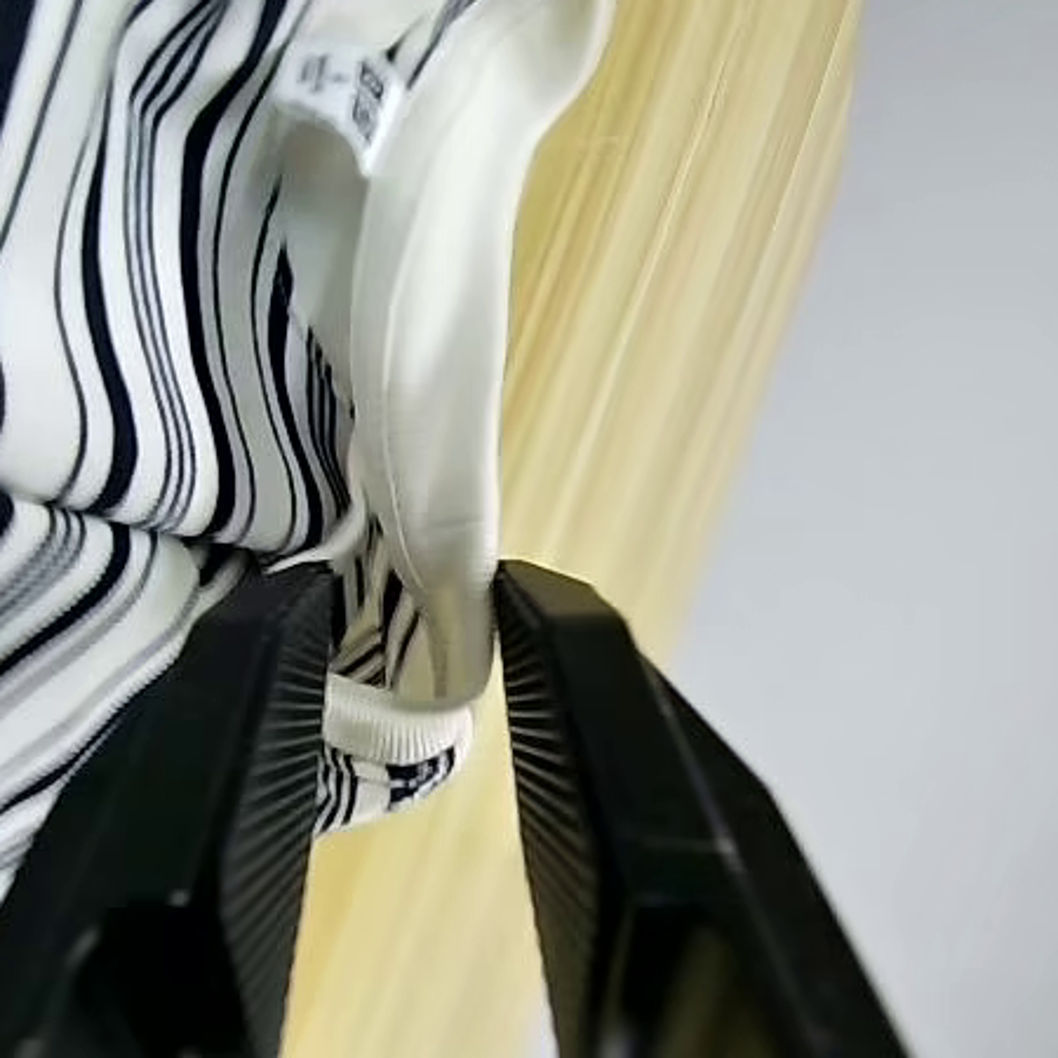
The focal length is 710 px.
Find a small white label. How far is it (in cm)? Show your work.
Position in the image: (342, 88)
Edge pixels: (279, 73), (391, 122)
Size in the image = √((391 − 279)² + (122 − 73)²) = 122 px
Real size ≈ 1.8 cm
Distance from the camera = focal length × real size / size in the image = 710 × 1.8 / 122 = 10.5 cm
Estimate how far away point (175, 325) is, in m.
0.10
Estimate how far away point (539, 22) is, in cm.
12.1
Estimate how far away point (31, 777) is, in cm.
9.2
